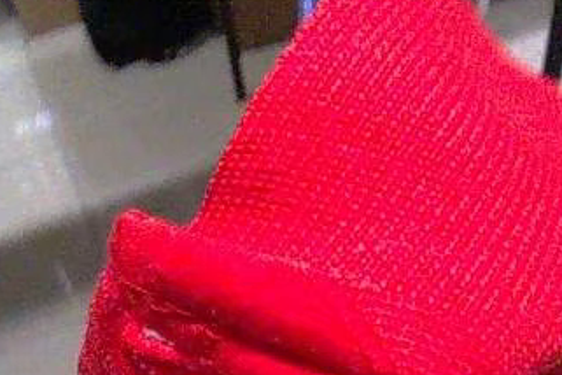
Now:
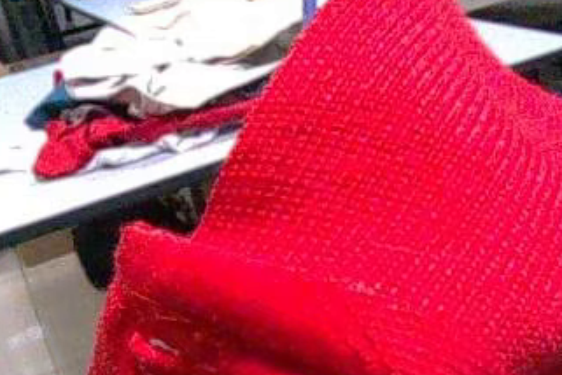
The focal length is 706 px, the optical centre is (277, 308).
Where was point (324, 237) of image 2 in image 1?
moved
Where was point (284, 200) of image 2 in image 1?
moved
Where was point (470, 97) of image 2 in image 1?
on the gripper
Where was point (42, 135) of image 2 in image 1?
out of view
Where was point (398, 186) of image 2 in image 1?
moved
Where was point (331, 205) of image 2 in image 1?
moved
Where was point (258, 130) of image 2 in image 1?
on the gripper
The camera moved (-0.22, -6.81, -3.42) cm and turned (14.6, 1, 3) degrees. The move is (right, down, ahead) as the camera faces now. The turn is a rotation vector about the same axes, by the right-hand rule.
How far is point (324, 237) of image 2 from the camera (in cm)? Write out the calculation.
In image 1: it moved, so can't triangulate
Estimated depth ≈ 7.1 cm
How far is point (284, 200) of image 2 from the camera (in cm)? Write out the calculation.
In image 1: it moved, so can't triangulate
Estimated depth ≈ 7.3 cm
